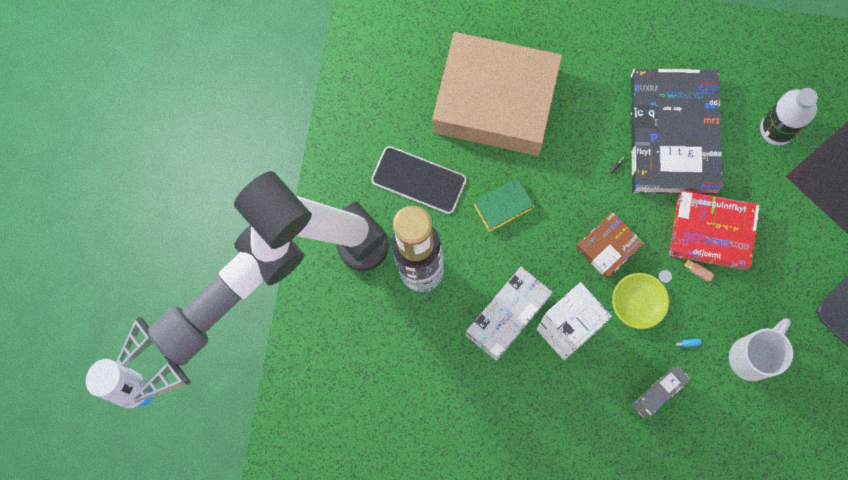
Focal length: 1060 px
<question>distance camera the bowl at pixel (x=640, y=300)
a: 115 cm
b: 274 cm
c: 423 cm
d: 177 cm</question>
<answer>d</answer>
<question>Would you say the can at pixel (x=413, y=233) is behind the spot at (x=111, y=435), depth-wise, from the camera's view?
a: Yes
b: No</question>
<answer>b</answer>
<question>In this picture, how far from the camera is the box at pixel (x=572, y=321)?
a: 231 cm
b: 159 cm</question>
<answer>b</answer>
